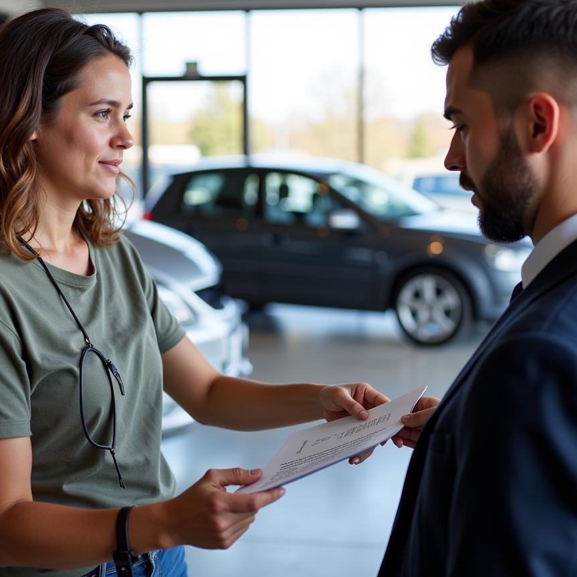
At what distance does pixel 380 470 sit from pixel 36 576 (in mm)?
3050

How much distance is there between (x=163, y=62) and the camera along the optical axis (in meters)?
12.0

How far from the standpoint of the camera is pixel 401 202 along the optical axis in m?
7.57

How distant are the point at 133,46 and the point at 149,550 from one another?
3.67ft

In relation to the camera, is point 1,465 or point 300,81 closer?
point 1,465

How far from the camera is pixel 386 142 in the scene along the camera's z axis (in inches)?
470

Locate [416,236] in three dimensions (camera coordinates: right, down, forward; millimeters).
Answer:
(1082, -444, 7191)

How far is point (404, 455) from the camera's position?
15.0 feet

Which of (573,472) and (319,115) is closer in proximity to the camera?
(573,472)

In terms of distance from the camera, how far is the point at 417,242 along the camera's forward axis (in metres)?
7.16

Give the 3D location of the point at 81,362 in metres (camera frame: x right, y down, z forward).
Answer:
(-0.37, 0.13, 1.49)

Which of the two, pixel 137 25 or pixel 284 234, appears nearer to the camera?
pixel 284 234

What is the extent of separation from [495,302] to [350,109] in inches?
223

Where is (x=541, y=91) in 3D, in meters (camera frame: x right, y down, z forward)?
(0.32, -0.25, 1.07)

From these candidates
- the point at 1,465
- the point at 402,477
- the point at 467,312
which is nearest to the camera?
the point at 1,465

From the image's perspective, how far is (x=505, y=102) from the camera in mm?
1098

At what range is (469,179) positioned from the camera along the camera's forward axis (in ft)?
3.85

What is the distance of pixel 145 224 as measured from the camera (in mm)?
4868

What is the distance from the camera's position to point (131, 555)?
1.30 m

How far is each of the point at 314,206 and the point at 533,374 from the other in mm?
6664

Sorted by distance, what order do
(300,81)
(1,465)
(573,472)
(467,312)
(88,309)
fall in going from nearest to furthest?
(573,472), (1,465), (88,309), (467,312), (300,81)

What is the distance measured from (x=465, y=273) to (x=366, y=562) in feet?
13.1

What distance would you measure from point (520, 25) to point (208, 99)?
443 inches
